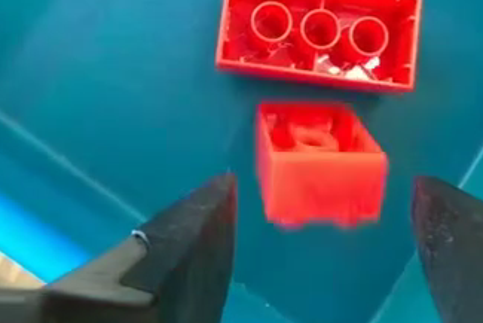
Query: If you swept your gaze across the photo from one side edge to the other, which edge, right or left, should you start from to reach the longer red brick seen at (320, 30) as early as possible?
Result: Right.
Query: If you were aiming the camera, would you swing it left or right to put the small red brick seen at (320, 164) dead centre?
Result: Right.
